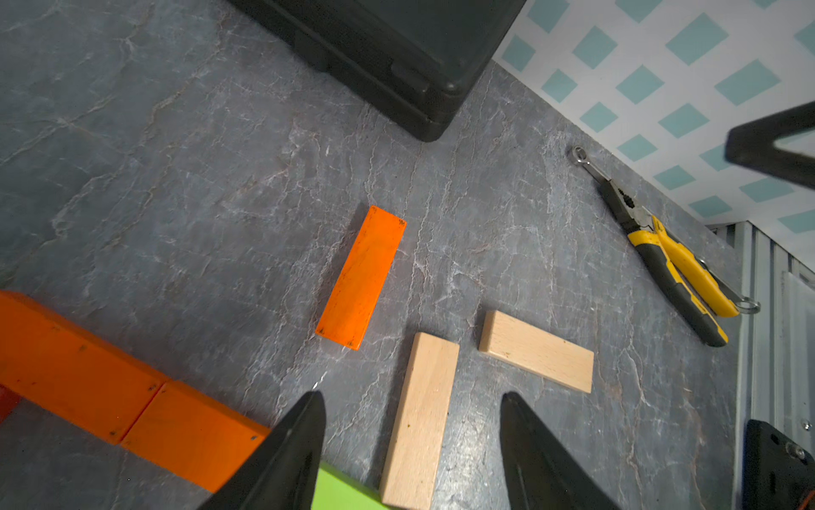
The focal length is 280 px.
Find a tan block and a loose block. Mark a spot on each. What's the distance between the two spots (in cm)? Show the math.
Tan block: pixel (420, 419), depth ≈ 17.8 cm
Loose block: pixel (360, 278), depth ≈ 18.8 cm
Difference across the image ≈ 9.1 cm
Depth difference = 18.8 - 17.8 = 1.0 cm
Straight-line distance = √(difference across the image² + depth difference²) = √(9.1² + 1.0²) = 9.2 cm
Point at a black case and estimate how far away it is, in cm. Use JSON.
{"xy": [387, 57], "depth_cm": 20.3}
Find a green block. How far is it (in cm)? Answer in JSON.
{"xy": [340, 491], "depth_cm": 15.6}
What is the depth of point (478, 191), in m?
0.251
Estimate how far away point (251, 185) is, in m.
0.199
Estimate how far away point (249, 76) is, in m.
0.221
